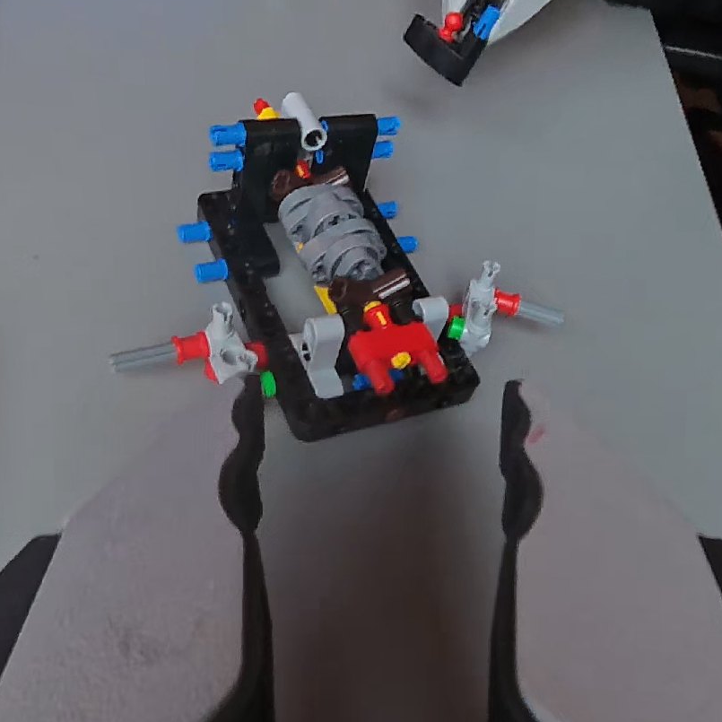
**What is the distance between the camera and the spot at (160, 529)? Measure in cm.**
The camera is 9.2cm from the spot at (160, 529).

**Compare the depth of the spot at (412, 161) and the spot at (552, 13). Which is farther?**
My answer is the spot at (552, 13).

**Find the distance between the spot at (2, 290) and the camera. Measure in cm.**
Around 19.9cm.

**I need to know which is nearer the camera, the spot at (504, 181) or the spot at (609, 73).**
The nearer one is the spot at (504, 181).

